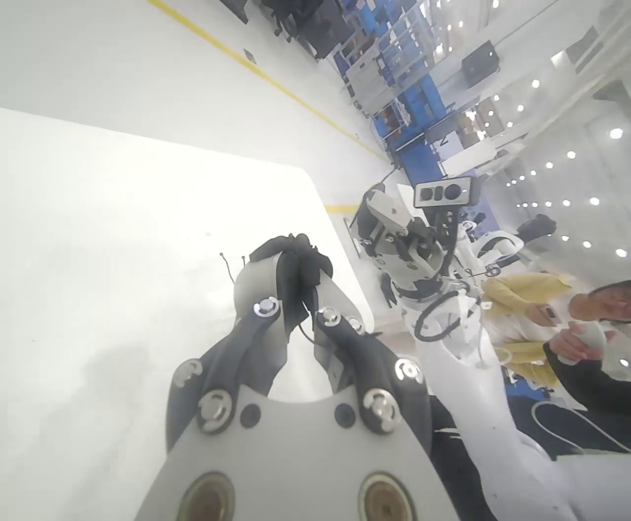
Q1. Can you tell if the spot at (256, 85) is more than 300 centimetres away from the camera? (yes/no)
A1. No

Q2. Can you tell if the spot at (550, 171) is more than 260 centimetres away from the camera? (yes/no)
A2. Yes

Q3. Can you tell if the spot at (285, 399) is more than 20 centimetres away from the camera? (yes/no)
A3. Yes

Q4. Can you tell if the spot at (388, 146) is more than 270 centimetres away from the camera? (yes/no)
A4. Yes

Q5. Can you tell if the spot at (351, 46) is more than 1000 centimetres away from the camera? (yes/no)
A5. No

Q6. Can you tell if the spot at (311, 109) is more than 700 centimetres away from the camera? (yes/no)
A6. No

